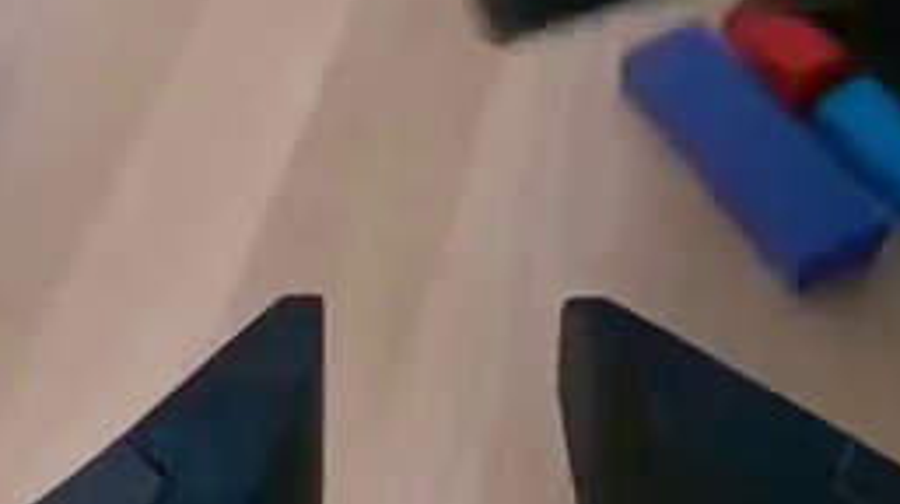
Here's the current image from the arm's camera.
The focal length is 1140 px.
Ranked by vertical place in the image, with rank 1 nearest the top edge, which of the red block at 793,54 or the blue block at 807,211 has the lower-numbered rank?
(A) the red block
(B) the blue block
A
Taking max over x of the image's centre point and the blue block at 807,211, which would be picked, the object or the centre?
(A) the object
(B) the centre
A
